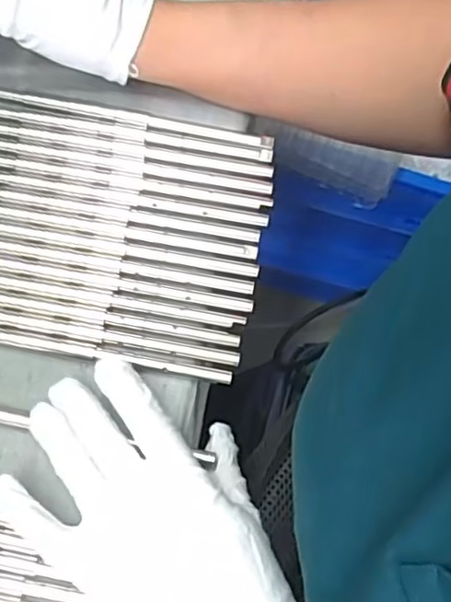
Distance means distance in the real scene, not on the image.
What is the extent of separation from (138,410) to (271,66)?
0.625ft

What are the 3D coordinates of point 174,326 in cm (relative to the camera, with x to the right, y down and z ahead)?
(-2.8, 1.4, 33.9)

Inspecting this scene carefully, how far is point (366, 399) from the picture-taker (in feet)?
0.742

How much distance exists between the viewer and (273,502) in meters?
0.363

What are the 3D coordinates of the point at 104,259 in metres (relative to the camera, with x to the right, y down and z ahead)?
(-0.066, -0.022, 0.348)

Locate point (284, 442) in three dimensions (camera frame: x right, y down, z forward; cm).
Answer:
(3.5, 8.6, 38.6)

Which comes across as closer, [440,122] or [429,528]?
[429,528]

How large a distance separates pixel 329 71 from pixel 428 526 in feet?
0.802

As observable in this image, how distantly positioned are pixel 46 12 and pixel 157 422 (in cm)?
21.1

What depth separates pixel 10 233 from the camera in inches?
13.76

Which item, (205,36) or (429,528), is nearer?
(429,528)

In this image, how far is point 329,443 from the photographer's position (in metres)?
0.236

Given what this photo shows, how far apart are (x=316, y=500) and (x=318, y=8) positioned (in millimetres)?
257

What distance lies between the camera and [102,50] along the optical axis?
1.125 feet

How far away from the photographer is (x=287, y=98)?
368 millimetres

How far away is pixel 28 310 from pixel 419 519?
0.222m

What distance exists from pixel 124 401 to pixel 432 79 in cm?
22.6

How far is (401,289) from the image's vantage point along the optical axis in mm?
238

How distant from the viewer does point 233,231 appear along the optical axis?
359 mm

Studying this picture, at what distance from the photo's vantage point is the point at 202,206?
0.363 metres
